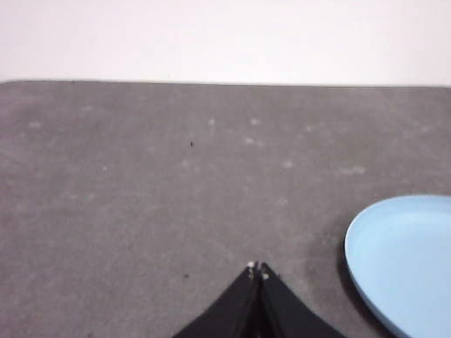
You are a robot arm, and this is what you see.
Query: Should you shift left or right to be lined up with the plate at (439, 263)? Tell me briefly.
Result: Easy: right.
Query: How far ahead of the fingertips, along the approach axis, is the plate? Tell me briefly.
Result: 0.175 m from the fingertips.
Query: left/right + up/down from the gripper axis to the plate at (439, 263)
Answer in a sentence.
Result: Move the gripper 0.151 m to the right and 0.096 m down.
